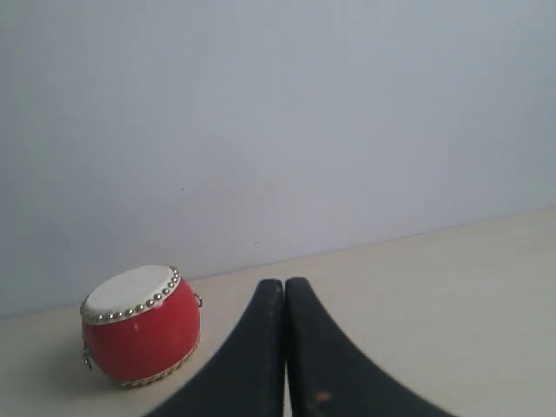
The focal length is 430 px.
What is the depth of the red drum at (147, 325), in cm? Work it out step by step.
Actual size ≈ 13.3 cm
Opposite edges: (82, 328), (199, 323)
Size in pixels = √((199 - 82)² + (328 - 323)²) = 117 px
Depth = focal length × actual size / size in pixels = 430 × 13.3 / 117 = 48.9 cm
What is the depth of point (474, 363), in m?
0.417
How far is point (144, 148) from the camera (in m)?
0.663
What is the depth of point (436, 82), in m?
0.614
